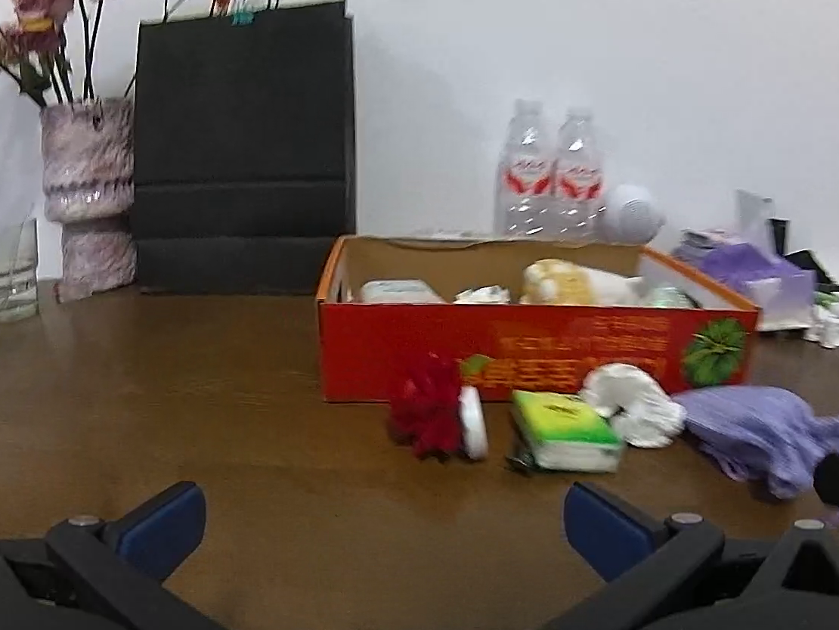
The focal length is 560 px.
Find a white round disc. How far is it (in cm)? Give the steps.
Location: (472, 420)
Edge pixels: (467, 385), (477, 460)
Span in the image = sqrt((477 - 467)^2 + (460 - 385)^2) = 76 px
Physical span ≈ 4.1 cm
Depth = focal length * physical span / span in the image = 560 * 4.1 / 76 = 30.2 cm
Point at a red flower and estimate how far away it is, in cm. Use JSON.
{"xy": [425, 416], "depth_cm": 30.4}
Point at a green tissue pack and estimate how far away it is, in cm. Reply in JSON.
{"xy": [567, 430], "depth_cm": 29.8}
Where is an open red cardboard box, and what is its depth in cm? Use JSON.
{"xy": [532, 358], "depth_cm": 36.4}
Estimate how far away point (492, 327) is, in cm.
35.4
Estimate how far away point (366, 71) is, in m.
0.643
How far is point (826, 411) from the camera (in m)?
0.353
